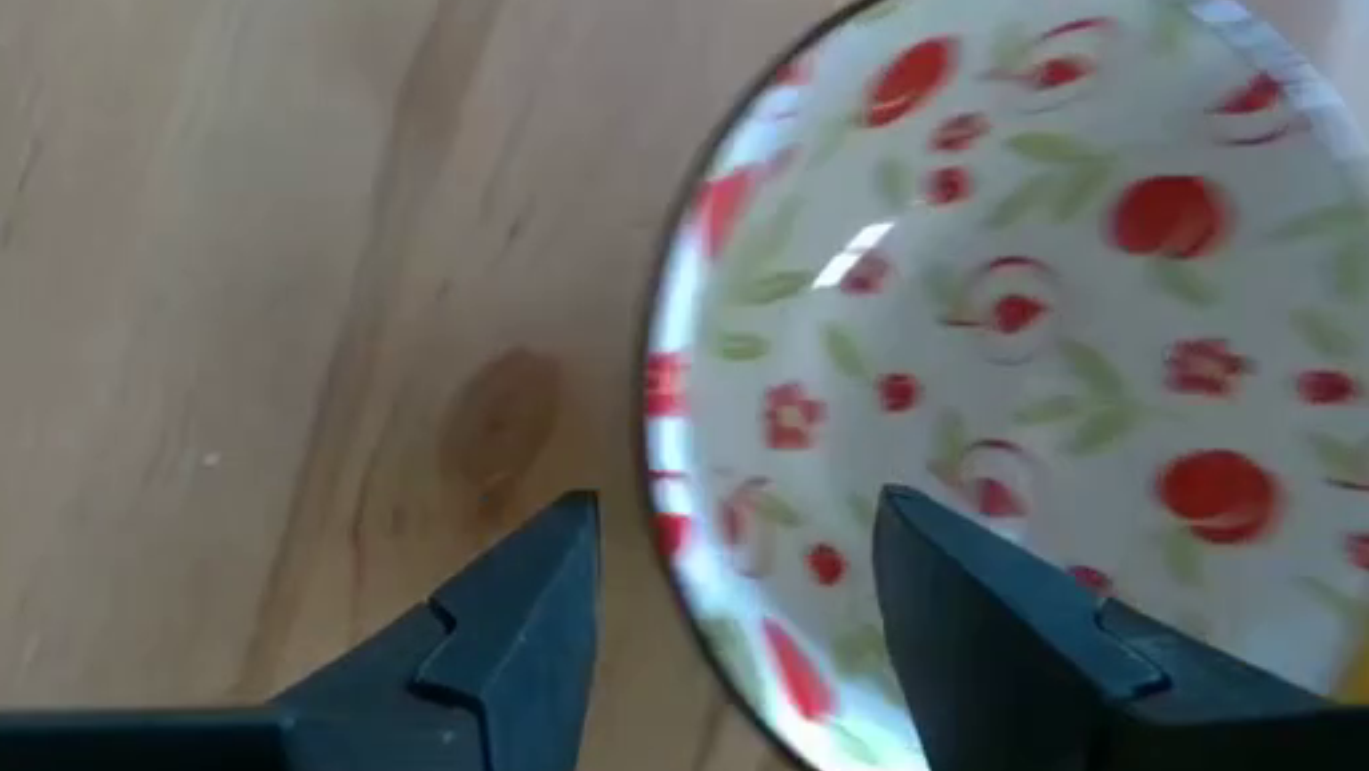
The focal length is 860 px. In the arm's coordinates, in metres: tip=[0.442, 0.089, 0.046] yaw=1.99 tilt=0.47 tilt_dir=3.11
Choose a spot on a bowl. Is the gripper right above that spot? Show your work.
Bowl: pixel (1031, 305)
Spot straight below the gripper: (662, 490)
Error right in the image ≈ 0.064 m
Error up in the image ≈ 0.034 m
Image right, in the arm's axes = (cos(yaw), sin(yaw)) = (cos(1.99), sin(1.99)) = (-0.407, 0.913)
Image up, in the arm's axes = (-sin(yaw), cos(yaw)) = (-0.913, -0.407)
Move = error right * image right + error up * image up = 0.064 * (-0.407, 0.913) + 0.034 * (-0.913, -0.407) = (-0.057, 0.045) m
Goal = tip + move = (0.442, 0.089) + (-0.057, 0.045) = (0.385, 0.134) m
Length of the move = sqrt((-0.057)^2 + 0.045^2) = 0.073 m
Lined up (within 0.02 m)? 0.073 >= 0.02, so no
